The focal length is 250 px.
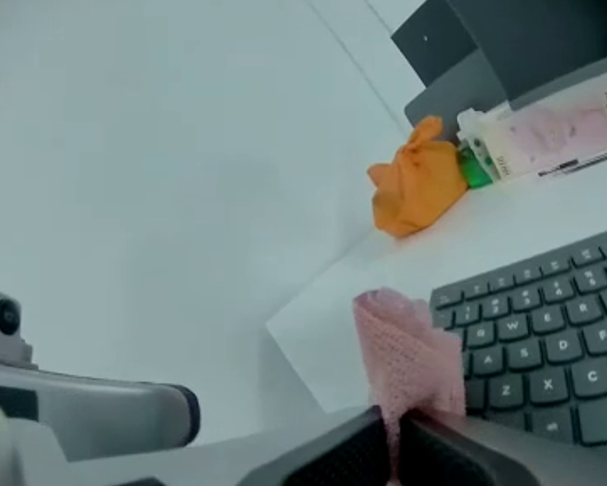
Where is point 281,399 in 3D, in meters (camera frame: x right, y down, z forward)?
(-0.086, 0.440, 0.672)

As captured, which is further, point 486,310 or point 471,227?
point 471,227

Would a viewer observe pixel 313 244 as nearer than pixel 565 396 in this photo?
No

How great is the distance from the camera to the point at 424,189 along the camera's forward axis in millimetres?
446

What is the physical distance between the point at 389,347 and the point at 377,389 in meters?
0.02

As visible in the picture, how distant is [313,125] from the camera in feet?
2.74

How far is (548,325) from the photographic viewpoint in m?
0.08

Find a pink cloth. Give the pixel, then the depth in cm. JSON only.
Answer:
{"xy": [406, 348], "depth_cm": 8.8}

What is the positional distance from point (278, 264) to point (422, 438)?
2.241ft

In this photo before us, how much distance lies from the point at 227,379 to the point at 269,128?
0.73 metres

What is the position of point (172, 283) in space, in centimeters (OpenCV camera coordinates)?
(-34.6, 9.5, 67.7)

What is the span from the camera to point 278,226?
29.85 inches

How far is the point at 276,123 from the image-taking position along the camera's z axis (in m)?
0.81

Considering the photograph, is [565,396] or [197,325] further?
[197,325]

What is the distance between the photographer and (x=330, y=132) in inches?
33.19

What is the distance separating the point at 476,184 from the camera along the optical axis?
45.0cm

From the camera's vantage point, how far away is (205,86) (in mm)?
776

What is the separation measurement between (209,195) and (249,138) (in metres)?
0.21
